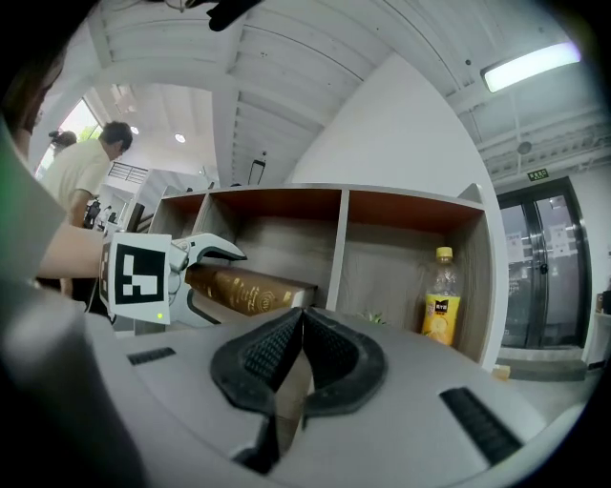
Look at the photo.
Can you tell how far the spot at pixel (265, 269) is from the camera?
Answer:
about 13.8 in
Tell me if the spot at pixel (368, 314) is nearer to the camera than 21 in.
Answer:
yes
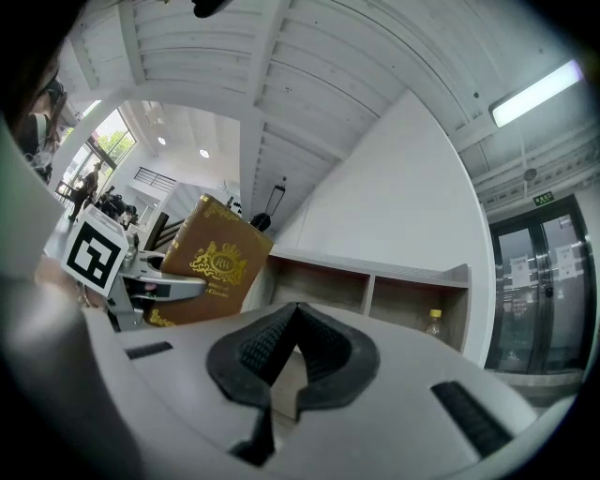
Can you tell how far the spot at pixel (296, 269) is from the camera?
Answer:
about 19.5 in
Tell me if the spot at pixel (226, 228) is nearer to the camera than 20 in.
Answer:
yes
